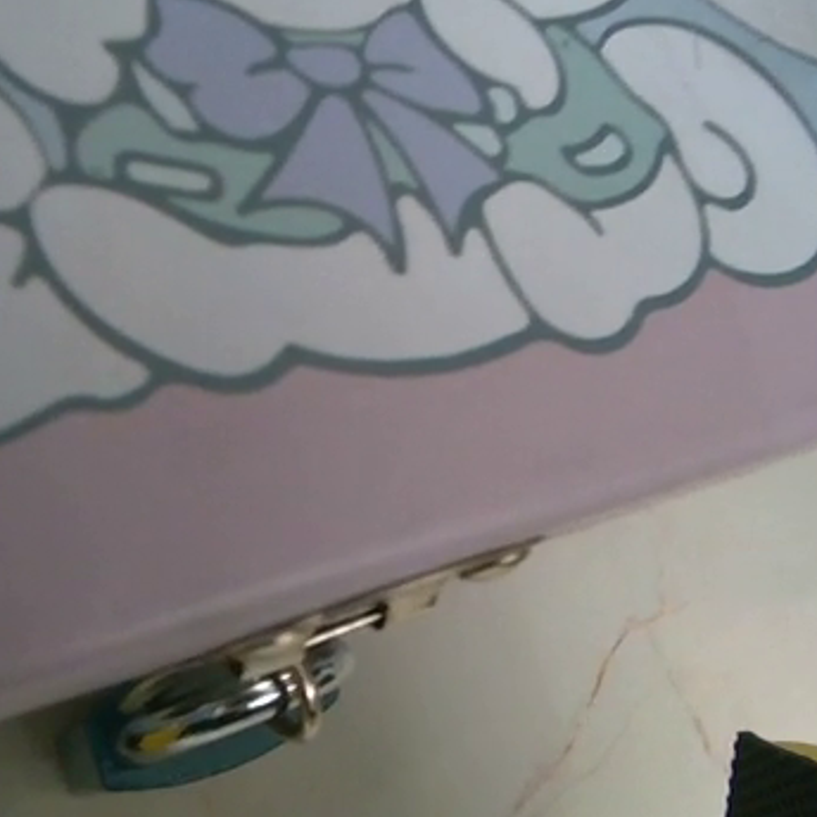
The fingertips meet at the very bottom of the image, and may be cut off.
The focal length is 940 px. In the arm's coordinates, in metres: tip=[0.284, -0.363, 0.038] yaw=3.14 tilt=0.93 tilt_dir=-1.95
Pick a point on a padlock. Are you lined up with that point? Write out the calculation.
Padlock: pixel (184, 727)
Going straight down, the gripper lands at: (261, 799)
Offset right in the picture ≈ -0.013 m
Offset up in the picture ≈ 0.006 m
Picture right, in the arm's axes = (cos(yaw), sin(yaw)) = (cos(3.14), sin(3.14)) = (-1.000, 0.002)
Picture up, in the arm's axes = (-sin(yaw), cos(yaw)) = (-0.002, -1.000)
Move = offset right × picture right + offset up × picture up = -0.013 × (-1.000, 0.002) + 0.006 × (-0.002, -1.000) = (0.013, -0.006) m
New position = tip + move = (0.284, -0.363) + (0.013, -0.006) = (0.297, -0.369) m
Length of the move = √(0.013² + (-0.006)²) = 0.014 m
Lined up (within 0.02 m)? 0.014 < 0.02, so yes
